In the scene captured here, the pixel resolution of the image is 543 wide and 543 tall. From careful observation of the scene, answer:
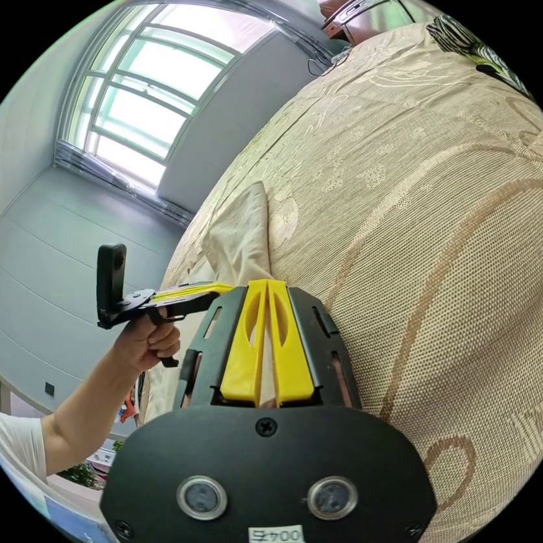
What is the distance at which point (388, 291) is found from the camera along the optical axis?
84mm

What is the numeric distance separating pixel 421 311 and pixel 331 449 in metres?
0.072

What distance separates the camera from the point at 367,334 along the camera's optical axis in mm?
83

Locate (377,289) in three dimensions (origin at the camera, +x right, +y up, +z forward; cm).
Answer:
(5.8, -0.8, 8.9)

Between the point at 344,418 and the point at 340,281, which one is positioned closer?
the point at 344,418

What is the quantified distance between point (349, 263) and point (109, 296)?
242 millimetres

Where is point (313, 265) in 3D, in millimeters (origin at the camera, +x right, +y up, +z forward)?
(31, 5, 134)

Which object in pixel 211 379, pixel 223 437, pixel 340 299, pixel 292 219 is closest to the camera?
pixel 223 437

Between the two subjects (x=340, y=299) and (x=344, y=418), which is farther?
(x=340, y=299)

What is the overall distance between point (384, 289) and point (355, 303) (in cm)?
1.8

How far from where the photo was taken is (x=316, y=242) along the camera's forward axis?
0.141 meters

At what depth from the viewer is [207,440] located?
0.116 ft

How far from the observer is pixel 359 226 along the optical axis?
11.6cm

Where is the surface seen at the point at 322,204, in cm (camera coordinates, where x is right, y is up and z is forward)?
(4.5, 6.2, 15.6)

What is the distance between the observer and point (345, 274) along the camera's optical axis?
109 mm

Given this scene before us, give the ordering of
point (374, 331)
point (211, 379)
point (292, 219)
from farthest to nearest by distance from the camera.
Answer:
1. point (292, 219)
2. point (374, 331)
3. point (211, 379)

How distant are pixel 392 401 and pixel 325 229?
0.124 m

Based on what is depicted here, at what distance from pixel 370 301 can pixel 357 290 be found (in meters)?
0.011

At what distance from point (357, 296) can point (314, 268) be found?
0.042 m

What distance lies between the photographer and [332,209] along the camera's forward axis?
5.63 inches

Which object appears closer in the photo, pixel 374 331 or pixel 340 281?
pixel 374 331

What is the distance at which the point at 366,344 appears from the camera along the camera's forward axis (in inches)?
3.18

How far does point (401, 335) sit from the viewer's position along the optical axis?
0.069 m
